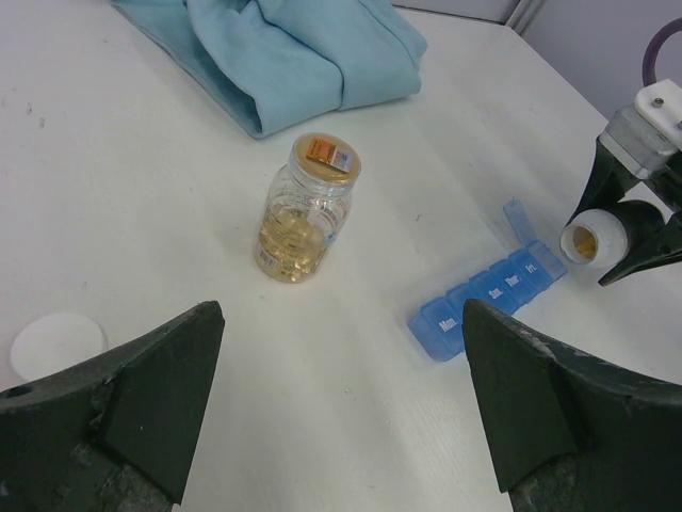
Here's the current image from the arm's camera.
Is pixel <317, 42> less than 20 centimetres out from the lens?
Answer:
No.
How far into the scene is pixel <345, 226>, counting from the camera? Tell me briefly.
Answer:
33.5 centimetres, roughly.
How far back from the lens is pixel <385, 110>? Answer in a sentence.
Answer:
Its depth is about 45.8 centimetres.
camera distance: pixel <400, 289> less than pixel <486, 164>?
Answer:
Yes.
